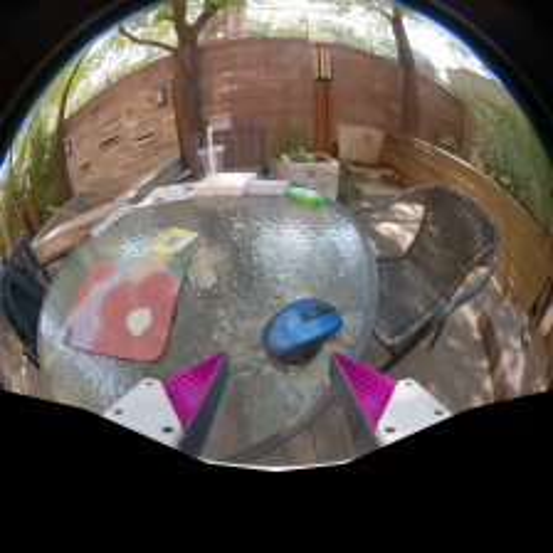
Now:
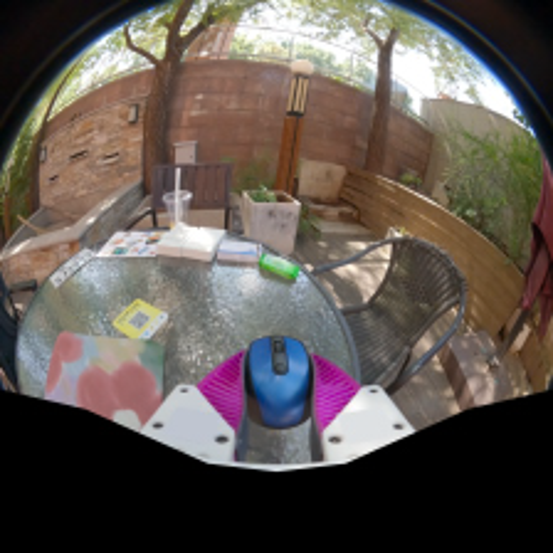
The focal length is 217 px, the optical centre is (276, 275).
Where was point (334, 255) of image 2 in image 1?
[377, 215]
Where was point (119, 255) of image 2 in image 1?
[158, 203]
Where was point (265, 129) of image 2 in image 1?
[298, 97]
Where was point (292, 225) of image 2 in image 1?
[333, 184]
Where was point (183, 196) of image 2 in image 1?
[216, 148]
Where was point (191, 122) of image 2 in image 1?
[223, 97]
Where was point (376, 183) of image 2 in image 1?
[414, 146]
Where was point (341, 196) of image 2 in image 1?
[382, 159]
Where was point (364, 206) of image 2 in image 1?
[405, 169]
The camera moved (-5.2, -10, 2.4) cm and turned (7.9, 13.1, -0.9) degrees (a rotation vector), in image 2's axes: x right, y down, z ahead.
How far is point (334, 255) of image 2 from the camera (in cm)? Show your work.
Match in image 1: (377, 215)
Lens distortion: too large to triangulate
Depth ≈ 215.8 cm
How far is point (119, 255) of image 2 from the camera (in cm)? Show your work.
Match in image 1: (158, 203)
Lens distortion: too large to triangulate
Depth ≈ 45.9 cm
